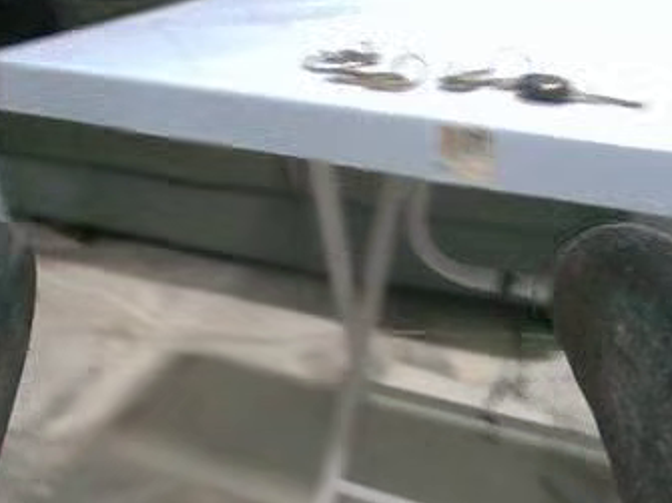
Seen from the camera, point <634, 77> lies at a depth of 585 millimetres.
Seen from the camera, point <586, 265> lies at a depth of 99 millimetres.
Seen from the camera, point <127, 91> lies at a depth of 570 millimetres.
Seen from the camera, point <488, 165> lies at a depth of 489 millimetres.
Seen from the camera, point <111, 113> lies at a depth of 585 millimetres.
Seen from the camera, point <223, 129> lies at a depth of 549 millimetres.
